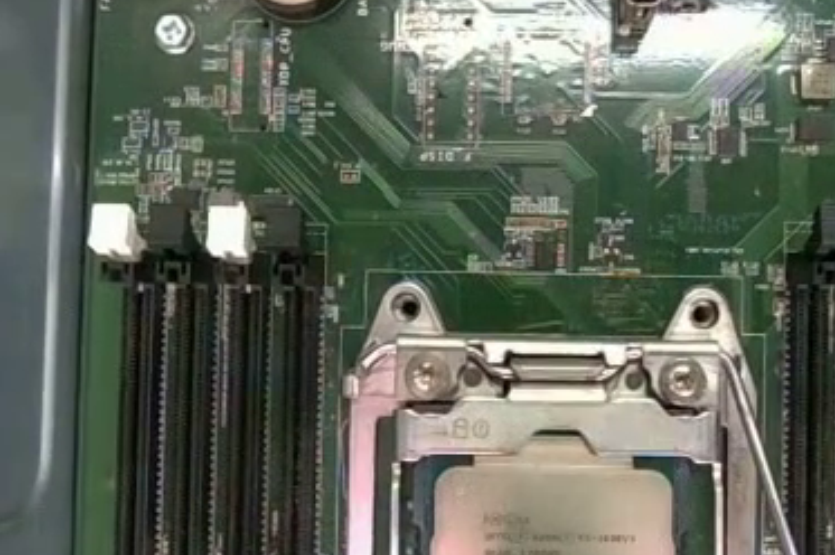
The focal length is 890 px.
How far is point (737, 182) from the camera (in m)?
0.168
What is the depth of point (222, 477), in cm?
16.6
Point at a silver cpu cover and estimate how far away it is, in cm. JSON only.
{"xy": [531, 473], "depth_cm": 15.9}
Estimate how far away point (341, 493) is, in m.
0.165
